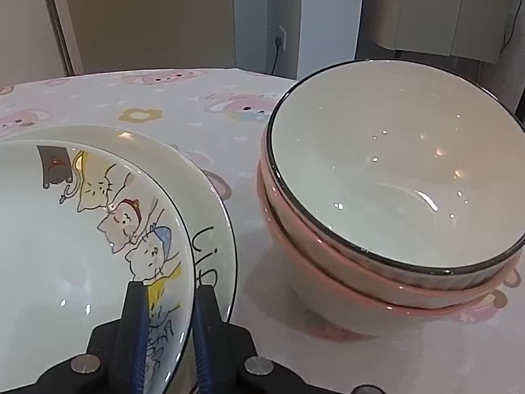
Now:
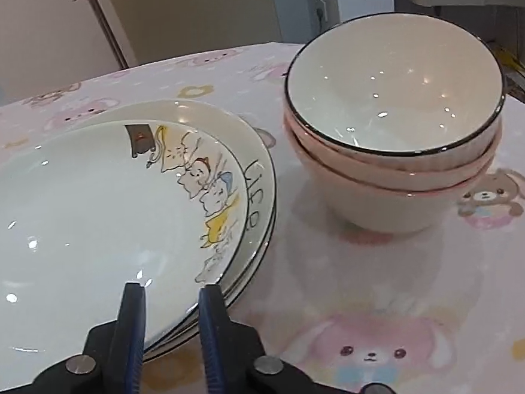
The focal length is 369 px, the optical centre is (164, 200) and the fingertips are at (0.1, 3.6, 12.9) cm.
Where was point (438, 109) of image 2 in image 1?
[449, 188]
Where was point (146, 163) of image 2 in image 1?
[59, 196]
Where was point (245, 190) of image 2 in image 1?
[192, 264]
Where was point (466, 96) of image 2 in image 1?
[486, 179]
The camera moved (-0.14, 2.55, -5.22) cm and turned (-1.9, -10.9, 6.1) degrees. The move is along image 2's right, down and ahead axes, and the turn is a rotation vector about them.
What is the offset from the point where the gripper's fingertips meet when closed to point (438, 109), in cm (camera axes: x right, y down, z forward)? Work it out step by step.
Match in image 1: (449, 188)
Lens distortion: noticeable, but triangulation still works here
Without the rotation = (449, 188) rotated by (1.9, 10.9, -6.1) degrees = (579, 132)
Disparity in x = 579 − 438 = 141 px
Pixels from centre = 579 − 164 = 415 px
Depth = (focal length × move right − pixels from centre × move ahead) / disparity = (369 × (-0.14) − 415 × (-5.22)) / 141 = (-51.66 − (-2166.3)) / 141 = 2114.64 / 141 = 15.0 cm
Right of the camera ≈ 14.4 cm
Down from the camera ≈ -4.8 cm
From the fingertips = (right, down, depth) − fingertips = (14.4, -4.8, 15.0) − (0.1, 3.6, 12.9) = (14.3, -8.4, 2.1) cm
If I closed now, would that point be between the fingertips? no
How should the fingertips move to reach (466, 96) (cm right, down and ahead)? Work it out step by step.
Match in image 1: (486, 179)
Lens distortion: too large to triangulate
Depth by eye ≈ 13.2 cm
Right of the camera ≈ 15.0 cm
Down from the camera ≈ -5.2 cm
From the fingertips = (right, down, depth) − fingertips = (15.0, -5.2, 13.2) − (0.1, 3.6, 12.9) = (14.9, -8.8, 0.3) cm
If I closed now, would that point be between the fingertips? no
